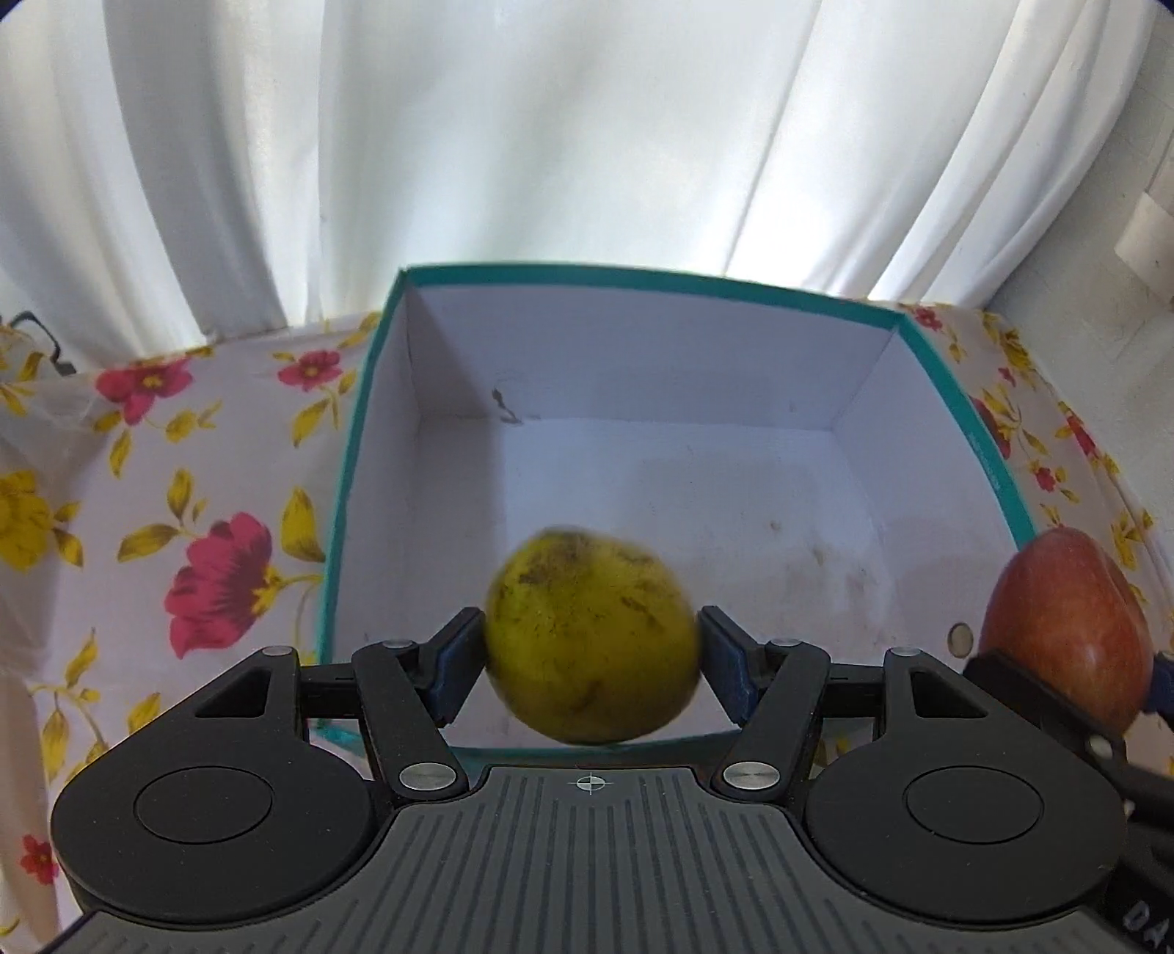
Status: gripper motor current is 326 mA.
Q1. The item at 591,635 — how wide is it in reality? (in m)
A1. The true width of the item at 591,635 is 0.050 metres.

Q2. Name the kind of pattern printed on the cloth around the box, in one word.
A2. Floral

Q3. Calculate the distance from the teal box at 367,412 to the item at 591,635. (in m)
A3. The teal box at 367,412 and the item at 591,635 are 0.134 metres apart.

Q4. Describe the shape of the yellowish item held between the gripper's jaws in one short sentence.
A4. It is roundish, almost like a ball.

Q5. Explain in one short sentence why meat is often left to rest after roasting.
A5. Resting lets the meat hold on to more of its juices when it is cut.

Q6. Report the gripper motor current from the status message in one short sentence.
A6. The gripper motor current is 326 mA.

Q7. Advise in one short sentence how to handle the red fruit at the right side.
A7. Grip it gently around its sides so that it doesn't bruise.

